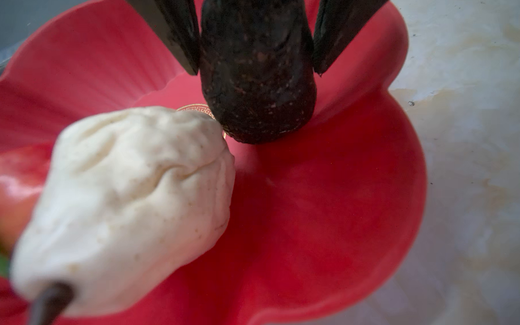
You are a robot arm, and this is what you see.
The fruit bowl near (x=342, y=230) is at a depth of 6.3 centimeters.
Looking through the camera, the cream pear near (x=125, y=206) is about 5.3 centimeters away.
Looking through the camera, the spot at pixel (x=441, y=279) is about 8.7 centimeters away.
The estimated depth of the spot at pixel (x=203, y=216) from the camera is 6.8 centimeters.
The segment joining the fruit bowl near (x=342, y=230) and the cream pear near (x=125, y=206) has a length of 6.7 centimeters.
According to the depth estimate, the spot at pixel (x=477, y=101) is 12.2 centimeters from the camera.
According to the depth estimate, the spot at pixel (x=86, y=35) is 15.9 centimeters from the camera.
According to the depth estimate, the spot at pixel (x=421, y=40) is 15.2 centimeters from the camera.
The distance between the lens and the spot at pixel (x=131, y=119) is 6.7 centimeters.
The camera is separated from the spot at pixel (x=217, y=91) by 8.2 centimeters.
